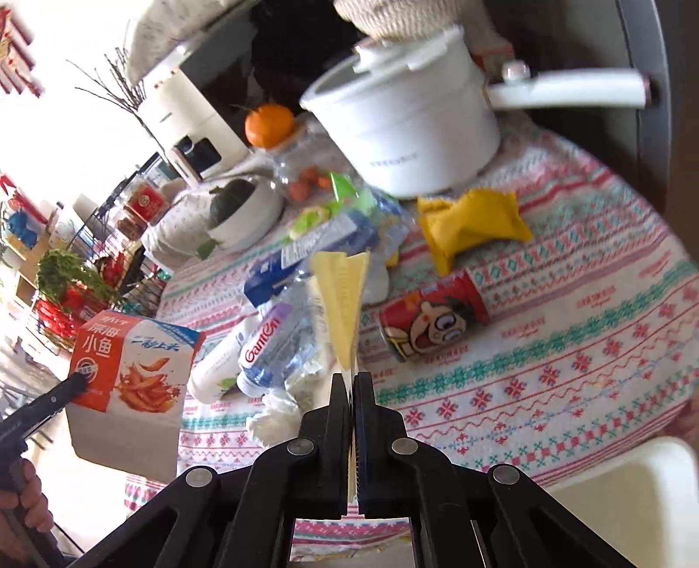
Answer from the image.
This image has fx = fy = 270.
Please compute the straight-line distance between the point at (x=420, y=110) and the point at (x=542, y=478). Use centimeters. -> Approx. 34.7 centimeters
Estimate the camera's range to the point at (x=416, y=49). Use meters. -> Approx. 0.264 meters
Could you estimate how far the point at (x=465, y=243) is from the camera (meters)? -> Approx. 0.268 meters
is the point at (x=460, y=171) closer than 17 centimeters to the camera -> No
